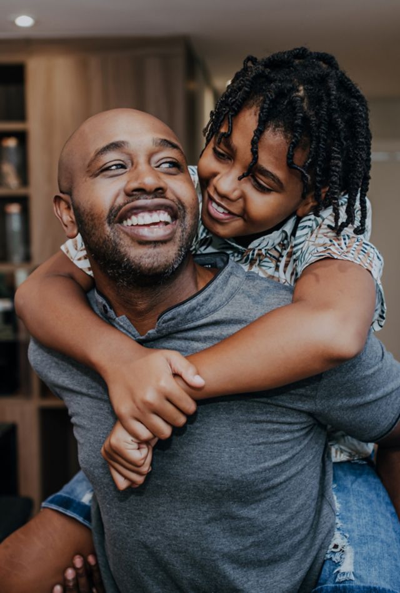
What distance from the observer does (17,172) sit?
3295 mm

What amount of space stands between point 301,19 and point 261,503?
261 centimetres

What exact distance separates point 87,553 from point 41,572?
110 mm

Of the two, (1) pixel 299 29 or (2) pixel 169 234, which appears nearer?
(2) pixel 169 234

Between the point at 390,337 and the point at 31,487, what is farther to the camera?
the point at 390,337

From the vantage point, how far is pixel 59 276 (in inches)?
49.4

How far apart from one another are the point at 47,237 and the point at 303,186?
2180mm

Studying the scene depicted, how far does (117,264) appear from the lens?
1.06 metres

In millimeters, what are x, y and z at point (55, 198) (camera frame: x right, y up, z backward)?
(-301, 204, -1243)

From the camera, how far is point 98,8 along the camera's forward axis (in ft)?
8.91

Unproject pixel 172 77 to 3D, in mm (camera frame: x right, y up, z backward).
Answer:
(-142, 1122, -3049)

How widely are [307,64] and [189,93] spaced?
209 cm

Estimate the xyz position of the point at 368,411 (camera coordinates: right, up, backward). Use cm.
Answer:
(28, -19, -100)

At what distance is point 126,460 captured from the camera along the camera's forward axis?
902 millimetres

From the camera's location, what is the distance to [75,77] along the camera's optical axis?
309 cm

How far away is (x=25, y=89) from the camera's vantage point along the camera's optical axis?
3342 millimetres

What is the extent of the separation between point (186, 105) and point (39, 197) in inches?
35.6

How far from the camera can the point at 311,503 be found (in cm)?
107

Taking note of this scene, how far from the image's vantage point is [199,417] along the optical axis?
1006 millimetres

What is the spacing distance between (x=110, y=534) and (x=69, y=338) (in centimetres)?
36

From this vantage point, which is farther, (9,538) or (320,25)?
(320,25)

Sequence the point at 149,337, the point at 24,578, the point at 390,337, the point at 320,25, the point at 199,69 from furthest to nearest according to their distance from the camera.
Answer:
the point at 390,337
the point at 199,69
the point at 320,25
the point at 24,578
the point at 149,337

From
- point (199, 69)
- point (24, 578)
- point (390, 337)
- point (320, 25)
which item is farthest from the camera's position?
point (390, 337)
